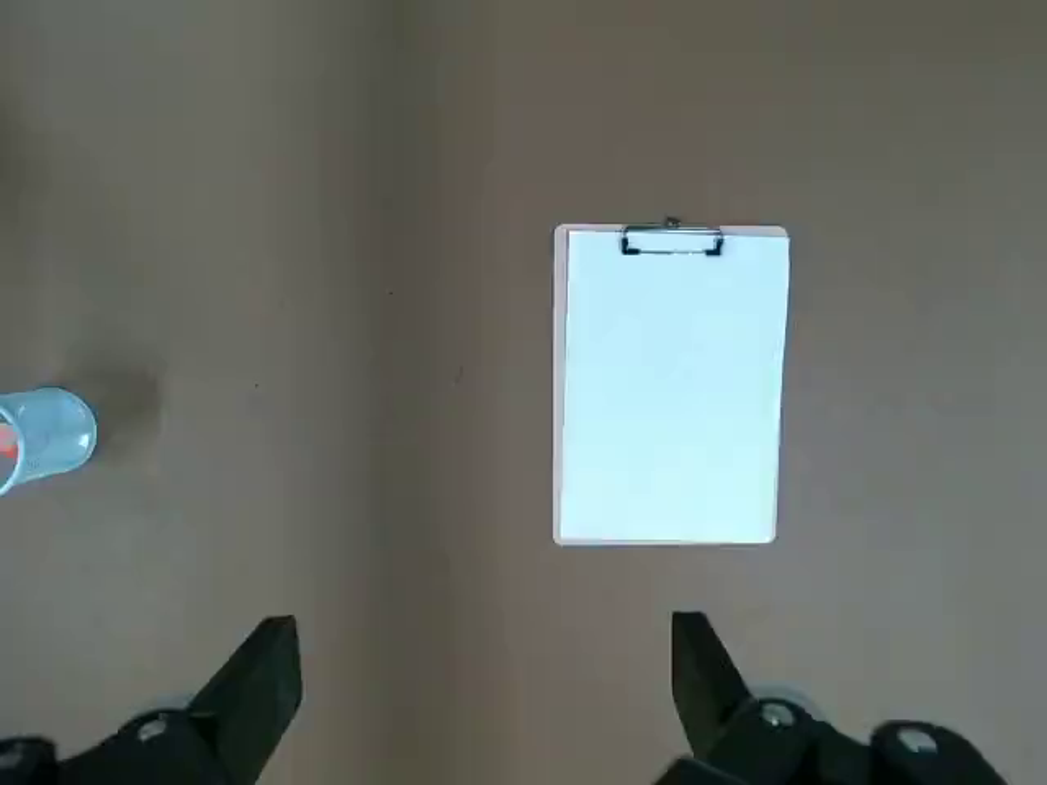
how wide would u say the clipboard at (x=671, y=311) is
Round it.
Roughly 22 cm.

